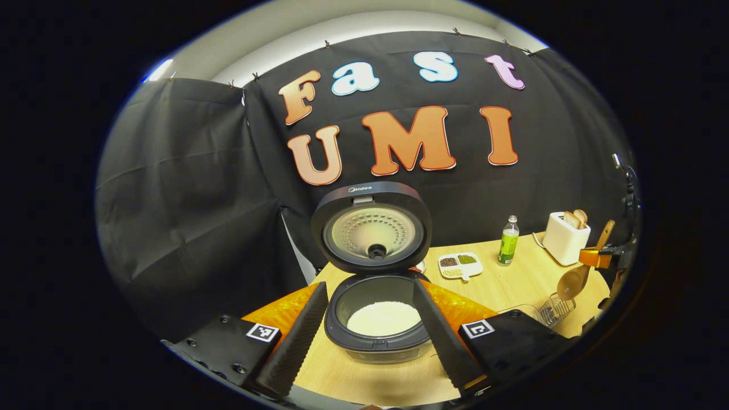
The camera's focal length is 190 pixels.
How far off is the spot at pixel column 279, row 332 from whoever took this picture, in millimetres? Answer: 62 mm
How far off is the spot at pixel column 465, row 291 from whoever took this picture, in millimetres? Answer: 467 mm
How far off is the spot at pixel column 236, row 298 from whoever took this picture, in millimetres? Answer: 614 mm
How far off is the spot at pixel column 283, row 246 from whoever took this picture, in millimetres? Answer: 1085 mm
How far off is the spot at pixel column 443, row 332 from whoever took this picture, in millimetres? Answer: 68 mm
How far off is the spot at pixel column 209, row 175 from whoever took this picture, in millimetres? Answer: 616 mm
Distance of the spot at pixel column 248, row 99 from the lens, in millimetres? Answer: 856 mm
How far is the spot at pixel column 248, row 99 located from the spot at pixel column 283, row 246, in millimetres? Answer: 1192 mm
